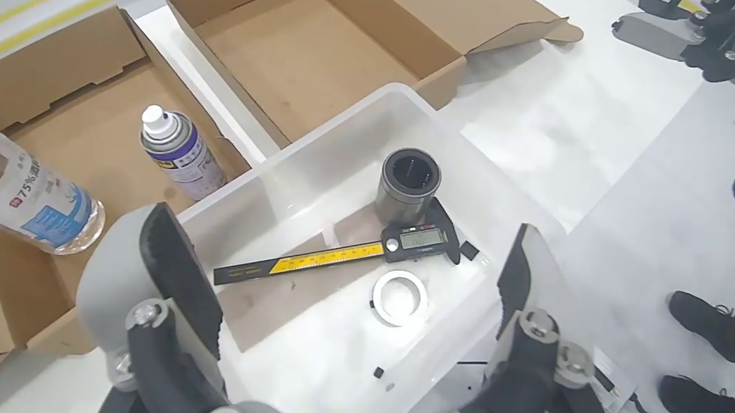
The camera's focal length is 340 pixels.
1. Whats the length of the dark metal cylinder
71 mm
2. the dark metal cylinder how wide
46 mm
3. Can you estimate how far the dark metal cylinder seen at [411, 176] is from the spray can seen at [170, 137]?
207 mm
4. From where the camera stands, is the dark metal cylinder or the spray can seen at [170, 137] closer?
the spray can
